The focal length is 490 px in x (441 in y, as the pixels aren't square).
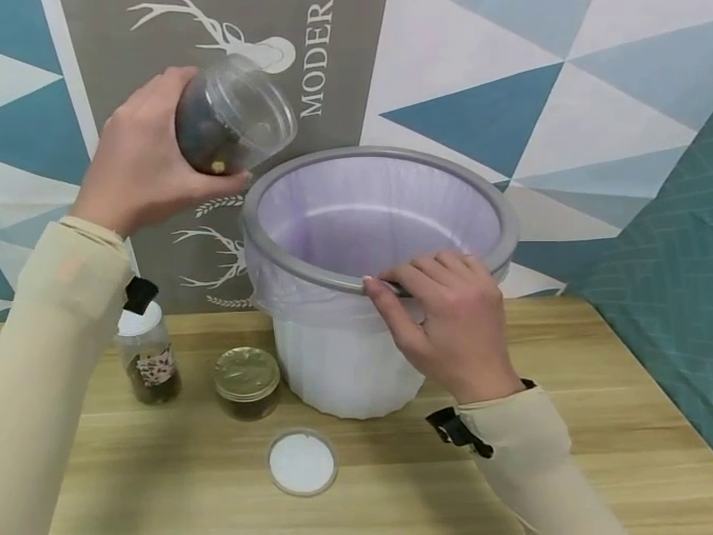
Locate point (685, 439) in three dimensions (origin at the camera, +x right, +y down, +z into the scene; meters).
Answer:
(0.372, 0.222, 0.673)

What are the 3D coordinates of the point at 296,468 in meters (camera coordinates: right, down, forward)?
(-0.070, 0.258, 0.570)

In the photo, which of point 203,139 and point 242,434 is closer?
point 203,139

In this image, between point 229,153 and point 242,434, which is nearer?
point 229,153

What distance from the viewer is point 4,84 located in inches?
16.20

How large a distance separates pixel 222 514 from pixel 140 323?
0.246 metres

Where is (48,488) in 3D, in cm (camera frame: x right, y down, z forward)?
(-18.6, 15.2, 27.0)

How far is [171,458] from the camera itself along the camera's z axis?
1.779 ft

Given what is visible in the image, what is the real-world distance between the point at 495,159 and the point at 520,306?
31.1cm

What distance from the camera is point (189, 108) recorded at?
323mm

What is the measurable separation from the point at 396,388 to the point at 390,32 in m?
0.424

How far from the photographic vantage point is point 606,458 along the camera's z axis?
2.130ft

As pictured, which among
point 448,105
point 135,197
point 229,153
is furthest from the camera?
point 448,105

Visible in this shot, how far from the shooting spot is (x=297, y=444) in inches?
23.24

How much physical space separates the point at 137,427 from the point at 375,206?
1.392 ft

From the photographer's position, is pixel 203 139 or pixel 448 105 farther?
pixel 448 105

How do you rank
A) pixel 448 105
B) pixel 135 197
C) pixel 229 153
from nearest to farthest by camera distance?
pixel 135 197
pixel 229 153
pixel 448 105

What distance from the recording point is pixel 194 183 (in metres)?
0.329

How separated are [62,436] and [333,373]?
30.5 centimetres

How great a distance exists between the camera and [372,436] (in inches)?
24.48

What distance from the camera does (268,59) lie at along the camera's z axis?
467 millimetres

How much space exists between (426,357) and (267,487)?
297mm

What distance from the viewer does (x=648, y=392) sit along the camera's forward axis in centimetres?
71.8
